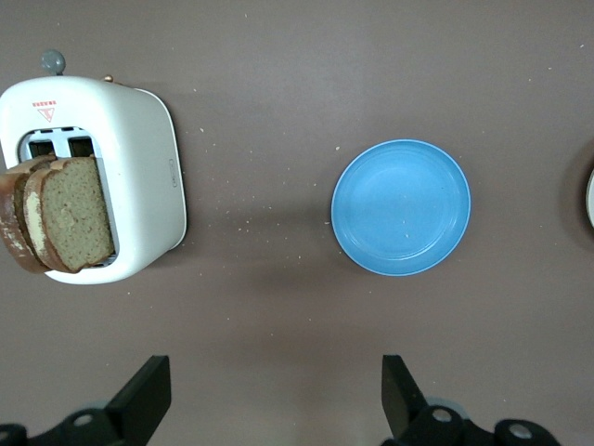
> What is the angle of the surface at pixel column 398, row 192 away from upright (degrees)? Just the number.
89
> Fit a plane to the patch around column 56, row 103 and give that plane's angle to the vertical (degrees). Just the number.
86
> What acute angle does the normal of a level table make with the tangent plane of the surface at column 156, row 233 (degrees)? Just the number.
2
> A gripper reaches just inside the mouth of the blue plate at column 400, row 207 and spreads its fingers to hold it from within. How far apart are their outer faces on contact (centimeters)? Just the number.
19
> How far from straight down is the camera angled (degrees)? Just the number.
14
